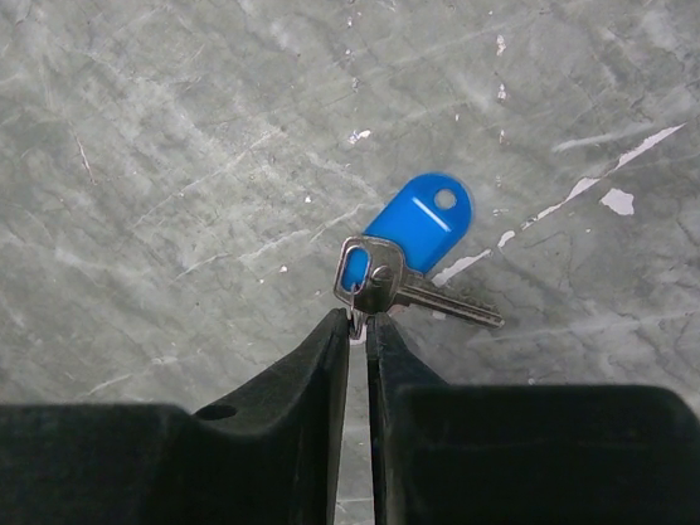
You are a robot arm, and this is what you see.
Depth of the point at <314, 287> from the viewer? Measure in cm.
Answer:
16.3 centimeters.
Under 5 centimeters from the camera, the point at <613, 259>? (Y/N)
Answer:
N.
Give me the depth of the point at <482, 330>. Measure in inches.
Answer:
6.0 inches.
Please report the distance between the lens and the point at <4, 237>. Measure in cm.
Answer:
19.1 centimeters.
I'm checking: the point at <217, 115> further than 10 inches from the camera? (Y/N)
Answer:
N.
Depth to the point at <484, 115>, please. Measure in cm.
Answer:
13.3 centimeters.
